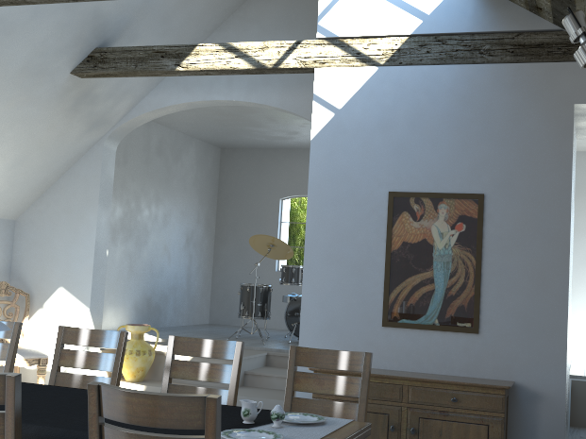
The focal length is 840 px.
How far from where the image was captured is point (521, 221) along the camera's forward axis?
6.18m

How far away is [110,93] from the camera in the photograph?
8.32 metres

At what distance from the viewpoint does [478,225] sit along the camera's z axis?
6272mm

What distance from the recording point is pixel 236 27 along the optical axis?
8.50 metres

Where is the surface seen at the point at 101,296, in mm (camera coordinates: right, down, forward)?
(-2039, 822, 8985)

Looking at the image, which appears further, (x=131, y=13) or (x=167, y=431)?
(x=131, y=13)

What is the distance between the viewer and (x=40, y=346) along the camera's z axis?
8.95m

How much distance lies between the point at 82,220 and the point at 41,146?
0.97 meters

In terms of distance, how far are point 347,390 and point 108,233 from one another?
5.17 meters

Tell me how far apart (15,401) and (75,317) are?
6.14 meters

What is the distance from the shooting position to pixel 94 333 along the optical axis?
5083 millimetres

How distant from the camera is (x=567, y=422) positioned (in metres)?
7.12

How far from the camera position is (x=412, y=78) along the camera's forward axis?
6539mm

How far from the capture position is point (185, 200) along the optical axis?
13.0 meters

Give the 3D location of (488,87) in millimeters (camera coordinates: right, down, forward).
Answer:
(1492, -1009, 6339)

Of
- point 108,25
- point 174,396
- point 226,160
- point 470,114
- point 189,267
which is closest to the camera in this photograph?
point 174,396

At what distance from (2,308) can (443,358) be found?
5.05 meters

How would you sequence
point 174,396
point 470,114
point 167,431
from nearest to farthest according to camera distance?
1. point 174,396
2. point 167,431
3. point 470,114

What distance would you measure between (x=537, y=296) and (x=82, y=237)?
4.90m

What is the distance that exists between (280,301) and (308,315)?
273 inches

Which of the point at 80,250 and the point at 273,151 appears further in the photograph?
the point at 273,151

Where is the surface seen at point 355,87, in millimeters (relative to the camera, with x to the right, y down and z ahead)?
(501, -1062, 6691)

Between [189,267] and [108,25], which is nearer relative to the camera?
[108,25]
